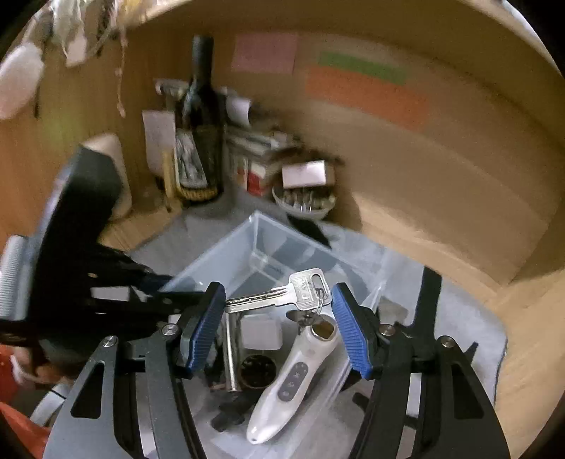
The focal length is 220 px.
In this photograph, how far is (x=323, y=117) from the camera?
0.328 metres

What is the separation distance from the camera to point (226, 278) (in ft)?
0.816

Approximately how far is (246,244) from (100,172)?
0.664 ft

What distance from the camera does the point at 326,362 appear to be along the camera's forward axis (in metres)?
0.195

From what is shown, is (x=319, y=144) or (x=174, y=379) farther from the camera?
(x=319, y=144)

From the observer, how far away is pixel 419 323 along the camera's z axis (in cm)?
23.4

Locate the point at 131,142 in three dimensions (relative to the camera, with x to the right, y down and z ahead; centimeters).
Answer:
(-27.8, -17.2, 32.4)

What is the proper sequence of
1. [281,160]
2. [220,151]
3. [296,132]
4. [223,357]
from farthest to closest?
[296,132], [281,160], [220,151], [223,357]

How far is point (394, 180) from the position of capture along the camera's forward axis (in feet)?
1.034

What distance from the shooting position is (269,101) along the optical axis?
0.363 meters

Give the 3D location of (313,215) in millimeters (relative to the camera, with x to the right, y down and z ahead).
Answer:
(59, -25, 338)

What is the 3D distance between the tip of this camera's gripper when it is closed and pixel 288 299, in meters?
0.029

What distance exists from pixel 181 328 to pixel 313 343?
14.3 centimetres

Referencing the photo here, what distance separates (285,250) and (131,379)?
21.3cm

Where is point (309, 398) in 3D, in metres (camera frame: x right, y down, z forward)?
(0.033, 0.164, 0.165)

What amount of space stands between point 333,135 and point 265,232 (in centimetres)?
21.7

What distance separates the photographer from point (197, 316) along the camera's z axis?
8.3cm

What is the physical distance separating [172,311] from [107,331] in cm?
5.8

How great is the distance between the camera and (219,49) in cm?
33.9

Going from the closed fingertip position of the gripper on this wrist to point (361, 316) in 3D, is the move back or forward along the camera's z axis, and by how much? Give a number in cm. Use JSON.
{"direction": "back", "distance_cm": 4.5}

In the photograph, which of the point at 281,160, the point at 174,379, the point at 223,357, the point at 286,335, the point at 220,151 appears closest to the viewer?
the point at 174,379

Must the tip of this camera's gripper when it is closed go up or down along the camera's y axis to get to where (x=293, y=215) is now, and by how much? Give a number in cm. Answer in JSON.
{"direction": "up", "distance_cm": 6.2}

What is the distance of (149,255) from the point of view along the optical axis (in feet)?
0.899

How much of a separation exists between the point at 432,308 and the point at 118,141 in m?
0.562

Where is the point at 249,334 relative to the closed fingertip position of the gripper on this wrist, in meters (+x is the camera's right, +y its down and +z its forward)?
(-0.024, 0.056, 0.049)

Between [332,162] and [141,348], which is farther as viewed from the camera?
[332,162]

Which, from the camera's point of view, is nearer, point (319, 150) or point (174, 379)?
point (174, 379)
